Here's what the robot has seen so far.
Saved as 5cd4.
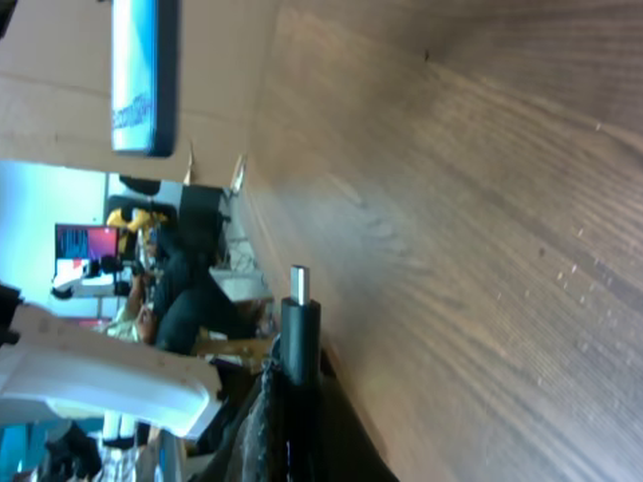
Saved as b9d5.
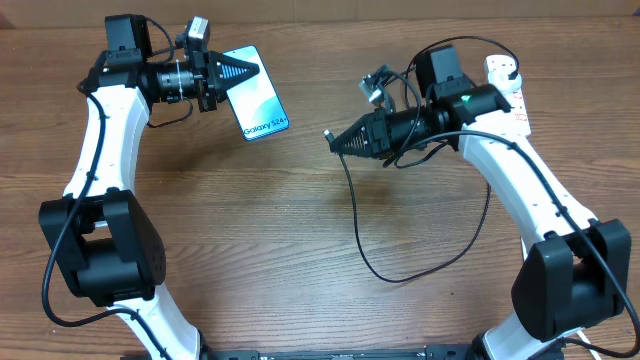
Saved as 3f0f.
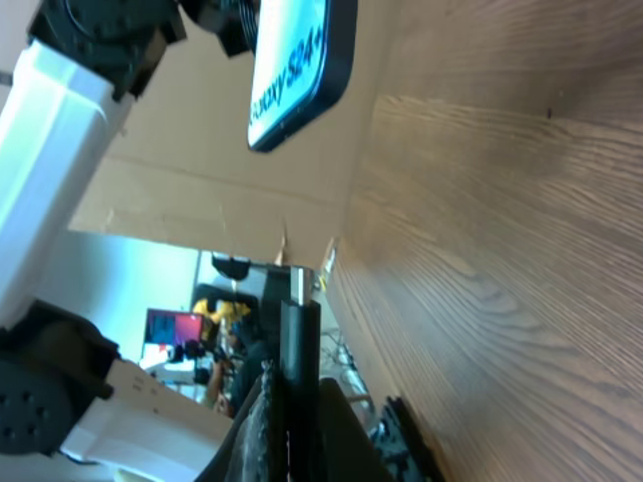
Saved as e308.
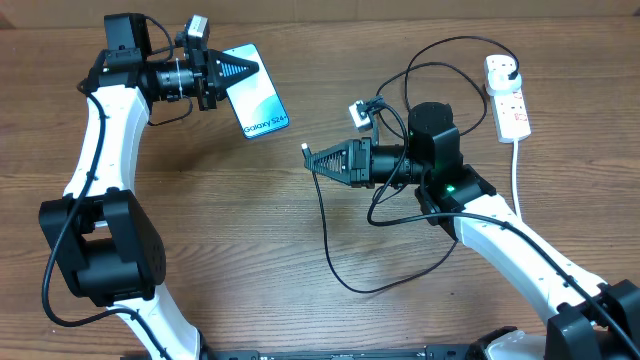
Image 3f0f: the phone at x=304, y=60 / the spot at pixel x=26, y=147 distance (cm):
21
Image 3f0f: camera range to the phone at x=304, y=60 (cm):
11
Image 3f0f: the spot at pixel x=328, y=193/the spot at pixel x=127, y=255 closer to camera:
spot at pixel x=328, y=193
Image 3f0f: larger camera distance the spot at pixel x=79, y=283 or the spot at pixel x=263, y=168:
spot at pixel x=79, y=283
